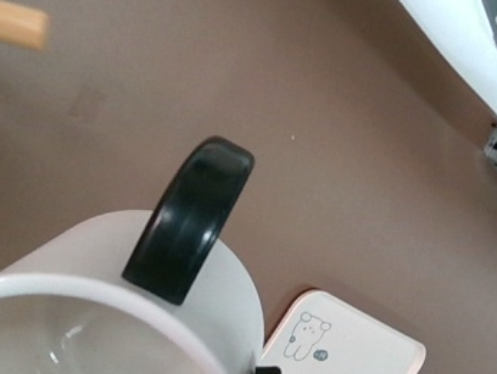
If you guide a person sharing the camera's view toward the glossy white cup near (45, 357) by clock directions, with 12 straight ahead, is it closer to 3 o'clock or 9 o'clock?
9 o'clock
After a horizontal flip of the picture, would the glossy white cup near (45, 357) sit further to the right or left than the black handle near (188, 217)?
right
